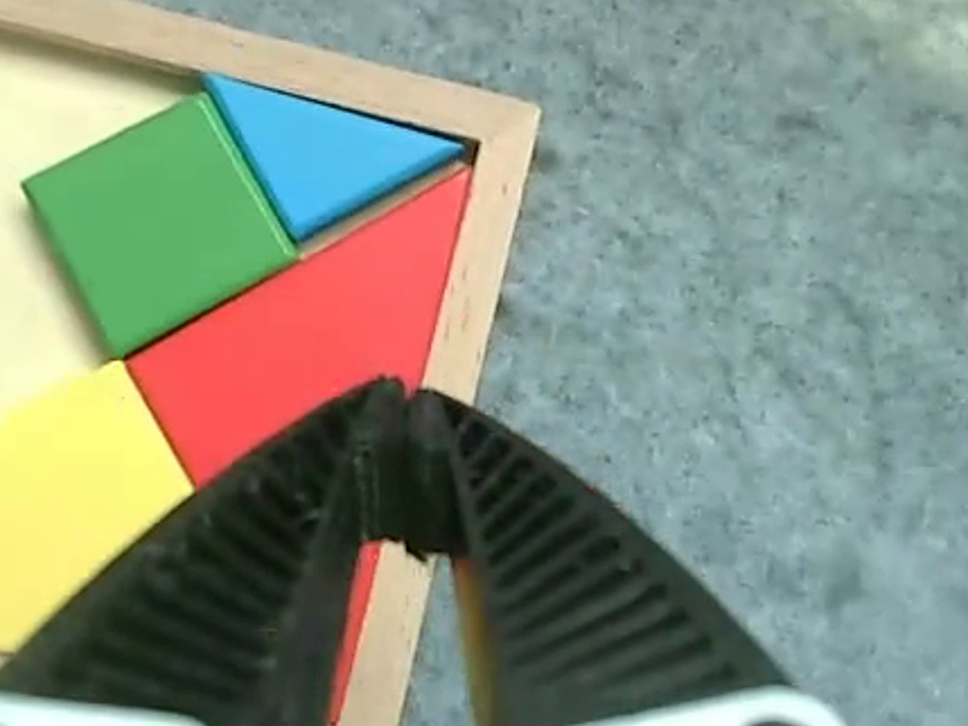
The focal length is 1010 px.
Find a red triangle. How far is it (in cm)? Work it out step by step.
Position in the image: (319, 330)
Opposite edges: (165, 431), (448, 272)
Apparent size = sqrt((448 - 165)**2 + (431 - 272)**2) = 325 px
True size ~ 5.4 cm
Depth = focal length * true size / apparent size = 1010 * 5.4 / 325 = 16.8 cm
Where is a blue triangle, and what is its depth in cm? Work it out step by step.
Position in the image: (319, 149)
Opposite edges: (301, 243), (336, 110)
Apparent size = sqrt((336 - 301)**2 + (243 - 110)**2) = 138 px
True size ~ 2.4 cm
Depth = focal length * true size / apparent size = 1010 * 2.4 / 138 = 17.6 cm
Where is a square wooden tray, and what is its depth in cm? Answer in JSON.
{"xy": [511, 158], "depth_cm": 18.1}
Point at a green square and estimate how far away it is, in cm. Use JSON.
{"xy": [159, 224], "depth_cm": 17.4}
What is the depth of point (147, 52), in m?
0.179
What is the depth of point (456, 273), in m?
0.176
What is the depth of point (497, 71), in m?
0.193
